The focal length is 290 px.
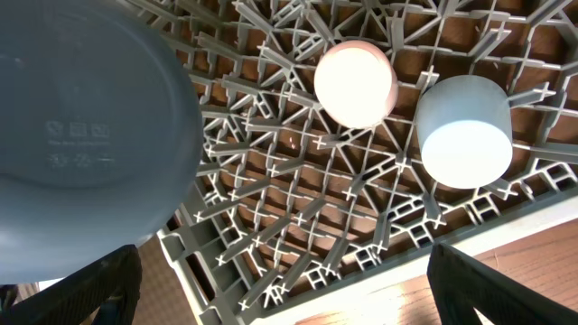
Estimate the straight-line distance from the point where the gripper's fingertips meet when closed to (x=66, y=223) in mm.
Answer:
142

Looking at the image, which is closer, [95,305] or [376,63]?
[95,305]

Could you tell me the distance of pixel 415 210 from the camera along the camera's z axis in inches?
12.37

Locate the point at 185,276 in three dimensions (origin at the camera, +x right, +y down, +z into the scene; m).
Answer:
(-0.144, 0.166, 0.419)

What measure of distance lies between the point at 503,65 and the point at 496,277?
0.963 ft

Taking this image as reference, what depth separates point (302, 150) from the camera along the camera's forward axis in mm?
353

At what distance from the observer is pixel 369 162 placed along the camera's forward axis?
328 millimetres

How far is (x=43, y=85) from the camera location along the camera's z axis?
0.508 ft

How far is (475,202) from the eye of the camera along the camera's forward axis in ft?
0.963

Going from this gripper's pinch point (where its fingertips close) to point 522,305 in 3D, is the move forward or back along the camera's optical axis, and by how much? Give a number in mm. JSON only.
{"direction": "back", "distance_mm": 36}

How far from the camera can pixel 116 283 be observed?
78 mm

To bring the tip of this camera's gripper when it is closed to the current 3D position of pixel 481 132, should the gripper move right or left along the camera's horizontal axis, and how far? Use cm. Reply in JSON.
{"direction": "right", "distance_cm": 13.5}

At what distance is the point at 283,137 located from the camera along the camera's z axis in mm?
371

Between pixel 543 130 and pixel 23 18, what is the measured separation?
392 mm

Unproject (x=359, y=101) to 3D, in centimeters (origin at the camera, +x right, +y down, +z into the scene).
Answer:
(5.6, -4.5, 22.1)

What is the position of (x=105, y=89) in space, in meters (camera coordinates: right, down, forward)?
(-0.110, -0.043, 0.177)

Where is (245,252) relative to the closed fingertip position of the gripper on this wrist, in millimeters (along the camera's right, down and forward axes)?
(-56, 91, 308)

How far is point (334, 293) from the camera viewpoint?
339 millimetres

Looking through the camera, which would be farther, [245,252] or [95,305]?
[245,252]

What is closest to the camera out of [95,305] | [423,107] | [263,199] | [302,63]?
[95,305]

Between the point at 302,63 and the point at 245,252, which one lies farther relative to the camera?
the point at 245,252

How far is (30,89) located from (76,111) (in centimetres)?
2.2

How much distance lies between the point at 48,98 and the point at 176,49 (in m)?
0.269

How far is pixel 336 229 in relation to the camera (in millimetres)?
358

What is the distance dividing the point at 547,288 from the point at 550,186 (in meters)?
0.106

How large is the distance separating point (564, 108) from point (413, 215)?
6.45 inches

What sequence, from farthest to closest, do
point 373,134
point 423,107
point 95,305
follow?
point 373,134 → point 423,107 → point 95,305
